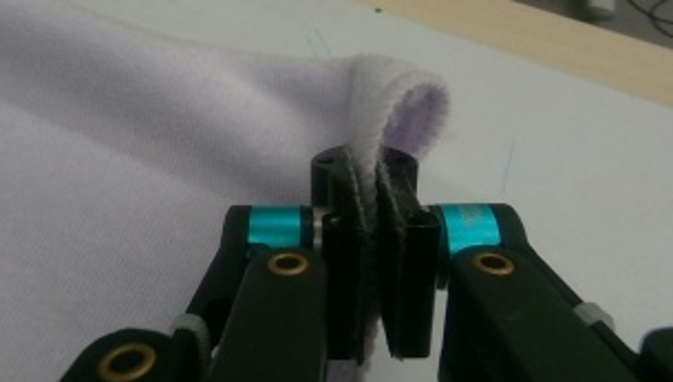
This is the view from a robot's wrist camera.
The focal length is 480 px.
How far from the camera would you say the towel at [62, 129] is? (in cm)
15.6 centimetres
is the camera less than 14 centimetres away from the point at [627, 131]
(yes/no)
no
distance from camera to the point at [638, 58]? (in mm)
235 millimetres
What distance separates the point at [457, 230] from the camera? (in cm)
8.1 centimetres
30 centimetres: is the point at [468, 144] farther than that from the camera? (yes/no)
no
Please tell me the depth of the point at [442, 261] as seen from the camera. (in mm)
80 millimetres
